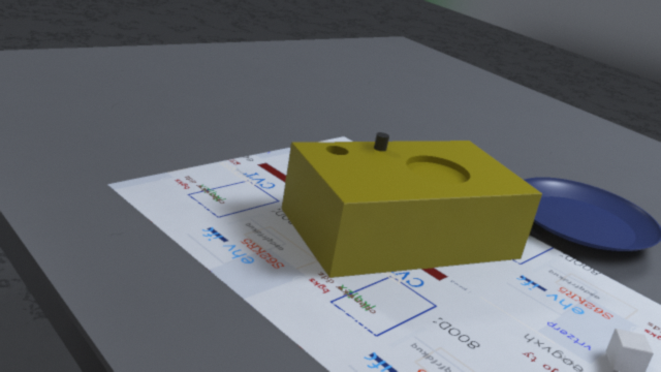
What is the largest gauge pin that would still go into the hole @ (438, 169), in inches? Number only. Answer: 2.0
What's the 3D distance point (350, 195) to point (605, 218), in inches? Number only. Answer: 11.6
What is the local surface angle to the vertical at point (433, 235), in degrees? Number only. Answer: 0
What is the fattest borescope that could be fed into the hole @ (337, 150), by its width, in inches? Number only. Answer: 0.7
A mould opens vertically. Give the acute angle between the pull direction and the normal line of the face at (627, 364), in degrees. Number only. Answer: 90
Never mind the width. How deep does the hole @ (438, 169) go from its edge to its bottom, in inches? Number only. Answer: 0.2
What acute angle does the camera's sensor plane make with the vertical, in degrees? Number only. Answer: 25
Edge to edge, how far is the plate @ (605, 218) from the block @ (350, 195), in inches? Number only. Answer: 1.3
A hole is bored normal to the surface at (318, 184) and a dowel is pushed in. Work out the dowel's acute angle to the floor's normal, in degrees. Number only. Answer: 89
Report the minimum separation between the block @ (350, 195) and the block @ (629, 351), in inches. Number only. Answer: 4.3
